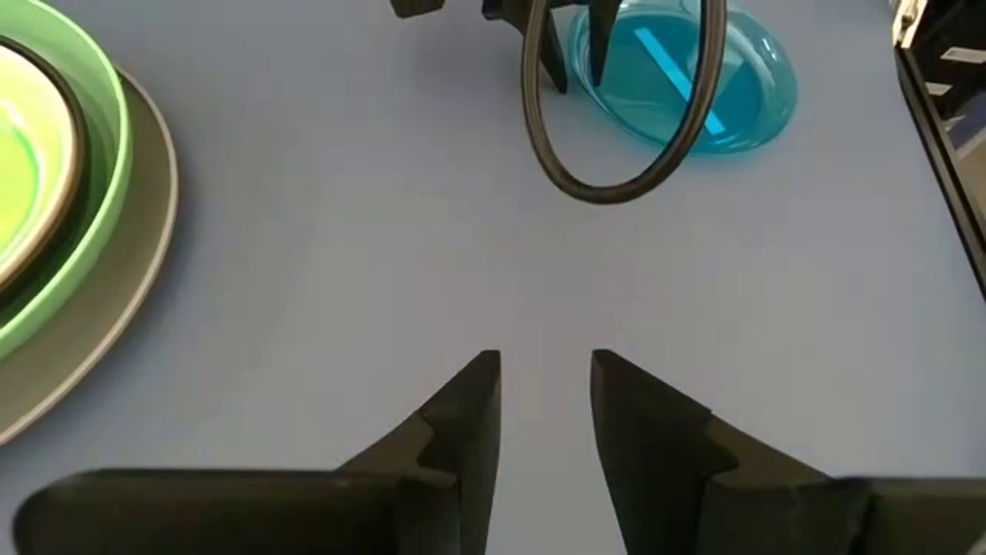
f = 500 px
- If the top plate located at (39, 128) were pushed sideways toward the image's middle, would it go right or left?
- right
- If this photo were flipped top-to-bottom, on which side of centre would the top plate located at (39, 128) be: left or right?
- left
